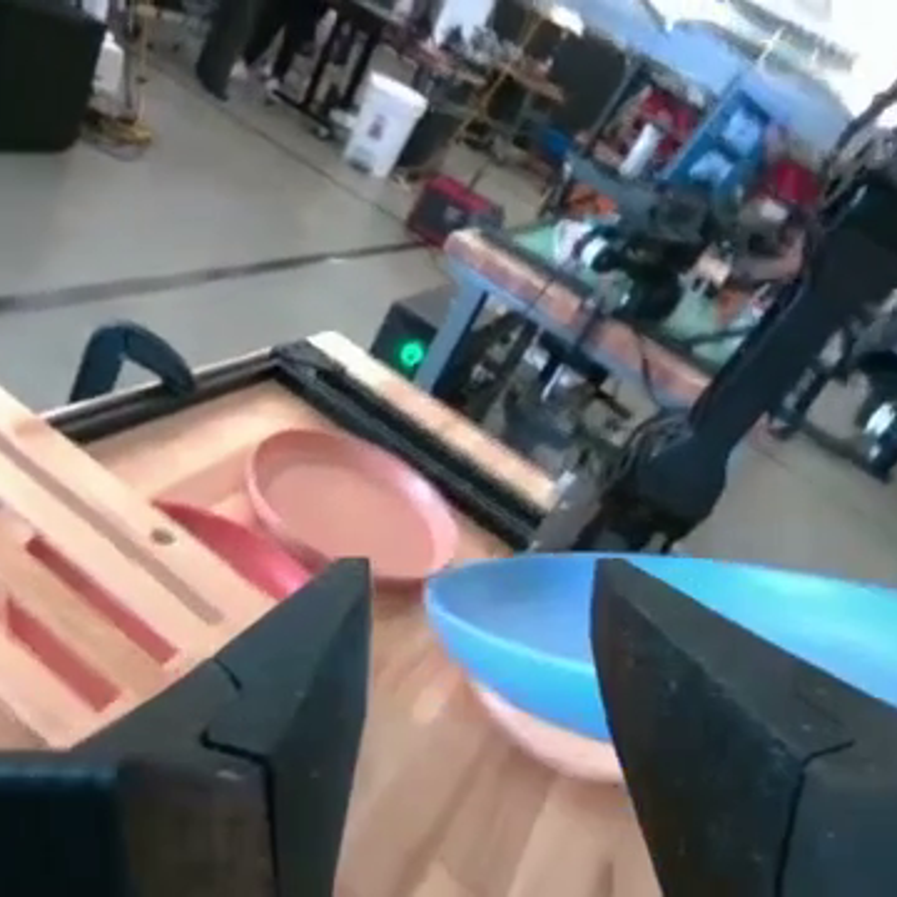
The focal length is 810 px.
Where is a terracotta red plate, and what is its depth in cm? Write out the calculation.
Position in the image: (345, 502)
Opposite edges: (247, 478), (456, 534)
Apparent size = sqrt((456 - 247)^2 + (534 - 478)^2) = 216 px
Real size ≈ 19.1 cm
Depth = focal length * real size / apparent size = 810 * 19.1 / 216 = 71.6 cm
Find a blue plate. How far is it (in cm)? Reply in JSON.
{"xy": [888, 639], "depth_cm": 30.5}
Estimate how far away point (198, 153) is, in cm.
433.2
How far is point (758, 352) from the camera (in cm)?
61.7
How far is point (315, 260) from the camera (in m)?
3.89
